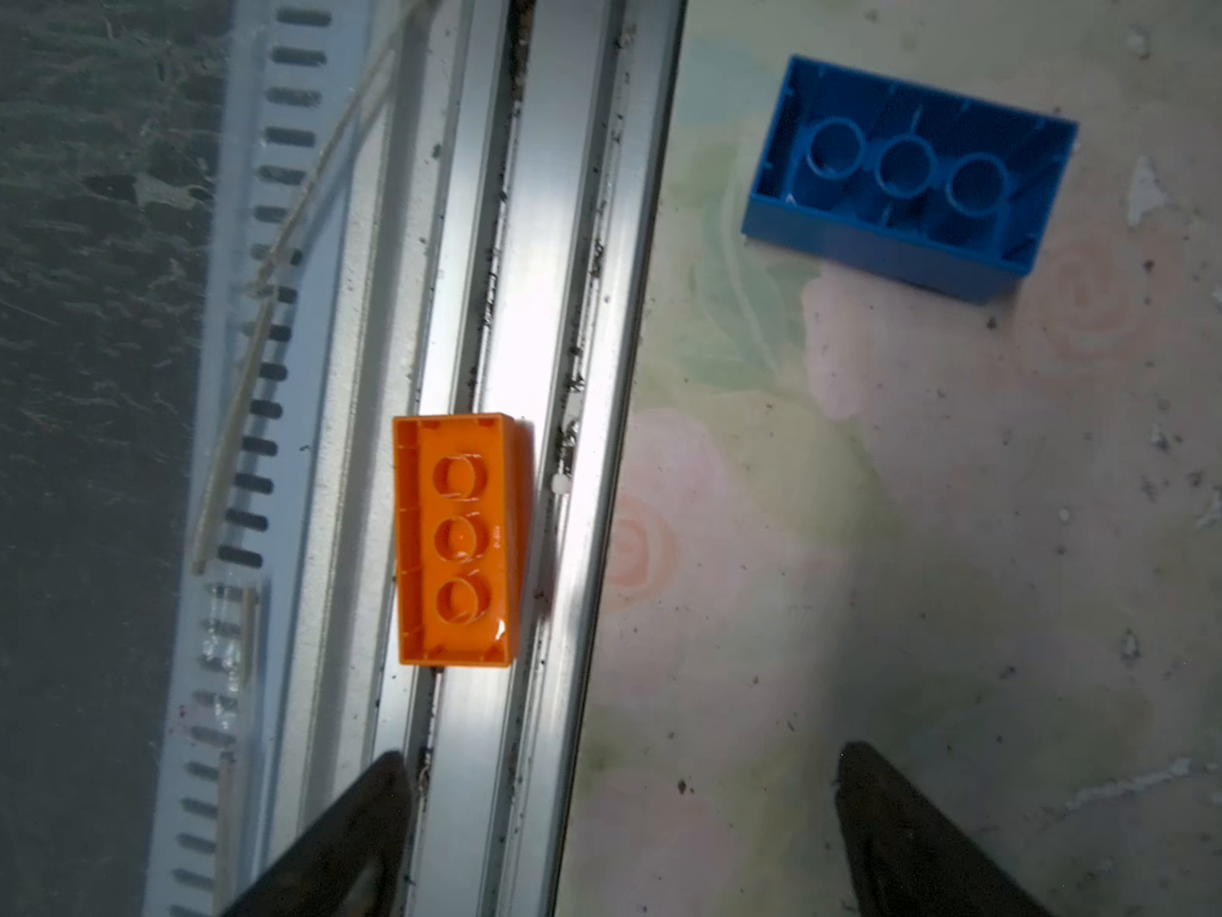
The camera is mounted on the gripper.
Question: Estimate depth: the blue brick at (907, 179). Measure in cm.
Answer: About 12.4 cm.

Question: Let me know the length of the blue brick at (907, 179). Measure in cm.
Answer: around 6.4 cm

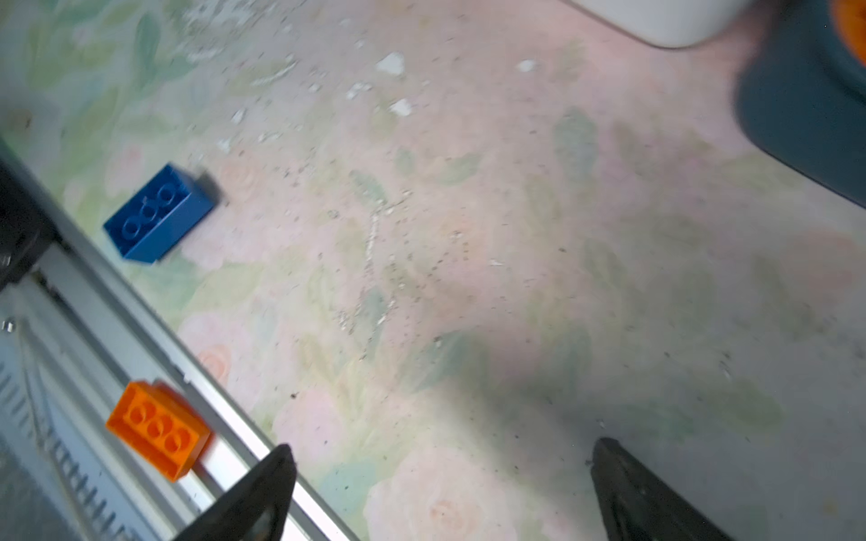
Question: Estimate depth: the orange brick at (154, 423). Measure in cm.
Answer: About 20.7 cm.

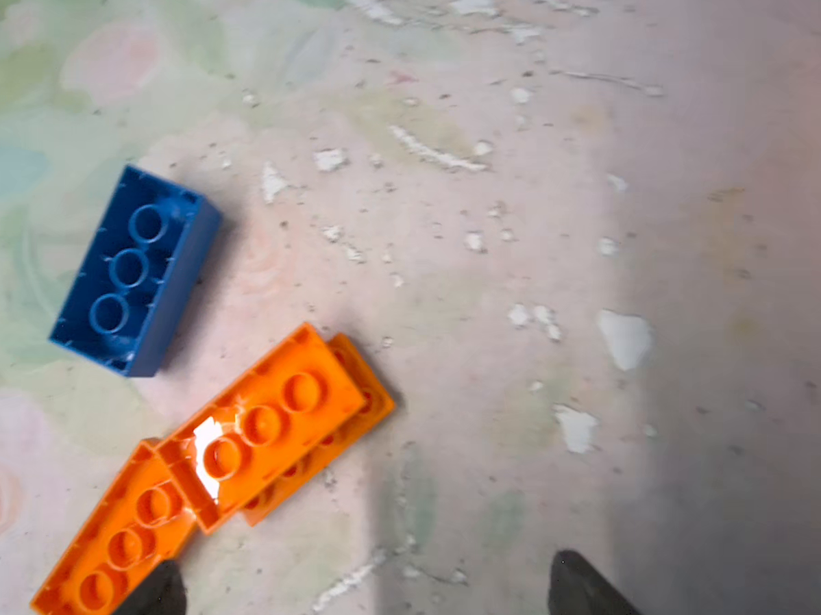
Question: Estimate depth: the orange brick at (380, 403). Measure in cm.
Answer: About 16.0 cm.

